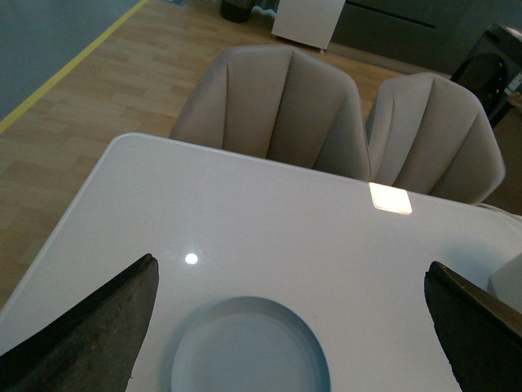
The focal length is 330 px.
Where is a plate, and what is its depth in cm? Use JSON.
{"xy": [249, 347], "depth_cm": 43.3}
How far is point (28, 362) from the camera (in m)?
0.06
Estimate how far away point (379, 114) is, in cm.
81.2
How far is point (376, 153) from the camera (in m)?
0.80
